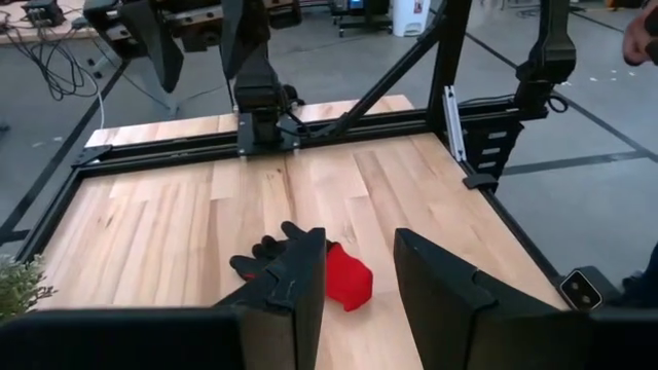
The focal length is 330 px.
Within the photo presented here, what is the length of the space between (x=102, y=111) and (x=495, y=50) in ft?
12.21

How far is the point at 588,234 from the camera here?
1.60 metres

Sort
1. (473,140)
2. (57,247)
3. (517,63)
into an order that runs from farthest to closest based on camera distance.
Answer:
1. (517,63)
2. (473,140)
3. (57,247)

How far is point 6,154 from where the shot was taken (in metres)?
2.22

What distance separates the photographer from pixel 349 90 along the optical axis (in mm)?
2801

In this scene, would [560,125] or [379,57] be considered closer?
[560,125]

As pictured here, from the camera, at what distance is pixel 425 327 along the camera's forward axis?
0.265ft

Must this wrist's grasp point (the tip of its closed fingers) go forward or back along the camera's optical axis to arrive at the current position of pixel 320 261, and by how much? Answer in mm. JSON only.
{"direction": "back", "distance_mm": 21}

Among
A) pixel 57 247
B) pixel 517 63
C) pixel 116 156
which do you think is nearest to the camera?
pixel 57 247

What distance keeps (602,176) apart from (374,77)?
1.85 meters

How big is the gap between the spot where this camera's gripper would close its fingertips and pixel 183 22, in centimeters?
29.7

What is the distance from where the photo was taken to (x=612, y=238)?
1585mm

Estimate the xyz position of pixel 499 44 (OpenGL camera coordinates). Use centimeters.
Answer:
(182.4, 156.5, -359.5)

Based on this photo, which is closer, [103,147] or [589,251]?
[103,147]

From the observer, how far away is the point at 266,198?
594 mm

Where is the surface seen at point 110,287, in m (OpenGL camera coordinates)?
(-0.311, -0.139, -0.464)

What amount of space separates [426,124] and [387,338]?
489mm

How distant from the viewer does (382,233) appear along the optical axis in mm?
528

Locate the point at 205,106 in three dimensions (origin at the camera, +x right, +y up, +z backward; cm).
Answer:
(-100.8, 65.3, -264.3)

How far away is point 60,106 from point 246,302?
138.46 inches

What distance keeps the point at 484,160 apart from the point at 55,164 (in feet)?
8.29

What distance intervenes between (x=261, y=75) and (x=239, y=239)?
0.30 metres

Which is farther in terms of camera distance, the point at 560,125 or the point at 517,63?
the point at 517,63

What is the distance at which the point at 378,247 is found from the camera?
509 mm

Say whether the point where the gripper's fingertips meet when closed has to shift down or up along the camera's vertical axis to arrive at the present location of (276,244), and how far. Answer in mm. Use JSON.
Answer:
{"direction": "down", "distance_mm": 60}

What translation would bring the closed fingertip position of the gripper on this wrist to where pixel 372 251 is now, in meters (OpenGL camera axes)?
(0.052, -0.076, -0.394)

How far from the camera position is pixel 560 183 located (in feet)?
6.21
